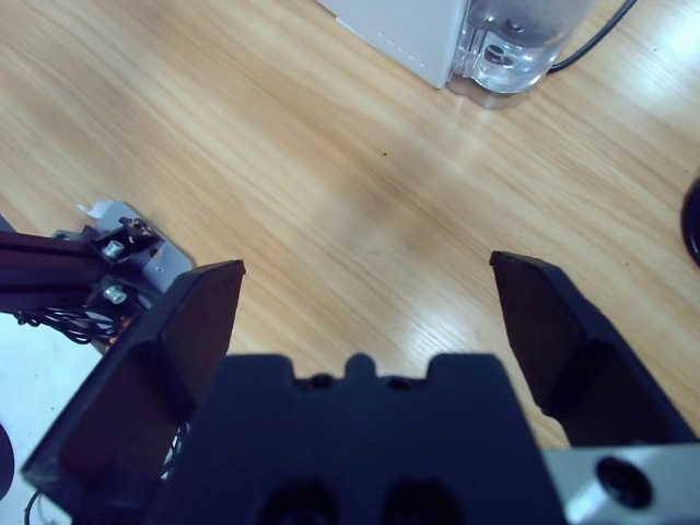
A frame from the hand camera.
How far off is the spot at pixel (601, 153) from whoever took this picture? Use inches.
11.1 inches

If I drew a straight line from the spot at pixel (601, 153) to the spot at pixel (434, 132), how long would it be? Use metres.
0.145 metres

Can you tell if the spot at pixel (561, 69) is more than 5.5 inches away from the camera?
yes

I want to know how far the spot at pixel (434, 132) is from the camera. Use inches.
11.7 inches

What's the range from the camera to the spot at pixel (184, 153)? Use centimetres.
32.4 centimetres

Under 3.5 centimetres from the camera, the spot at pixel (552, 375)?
no

